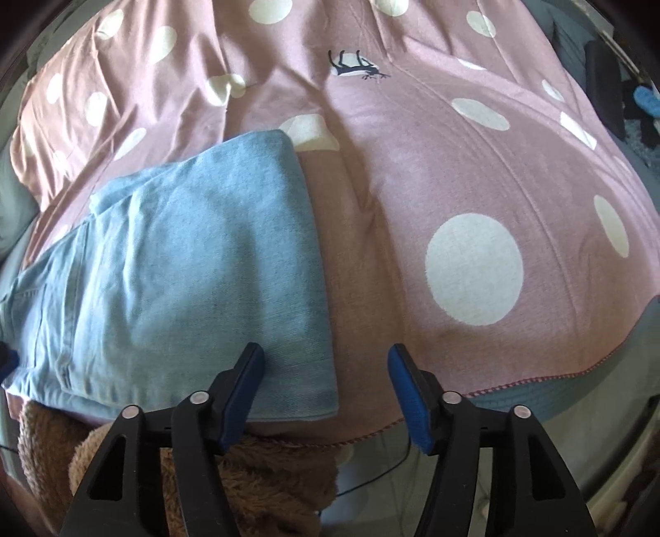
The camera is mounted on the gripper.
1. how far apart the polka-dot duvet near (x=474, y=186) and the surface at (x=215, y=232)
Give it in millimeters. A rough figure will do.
Taking depth into account, the polka-dot duvet near (x=474, y=186) and the surface at (x=215, y=232) are 176 millimetres apart.
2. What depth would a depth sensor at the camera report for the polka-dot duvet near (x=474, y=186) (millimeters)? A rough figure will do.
Measured from the camera, the polka-dot duvet near (x=474, y=186) is 152 millimetres away.
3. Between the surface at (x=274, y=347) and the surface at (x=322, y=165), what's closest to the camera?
The nearer to the camera, of the surface at (x=274, y=347) and the surface at (x=322, y=165), is the surface at (x=274, y=347).
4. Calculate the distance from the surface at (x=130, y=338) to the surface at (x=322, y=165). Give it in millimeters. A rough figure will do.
Straight-line distance, the surface at (x=130, y=338) to the surface at (x=322, y=165): 175 millimetres.
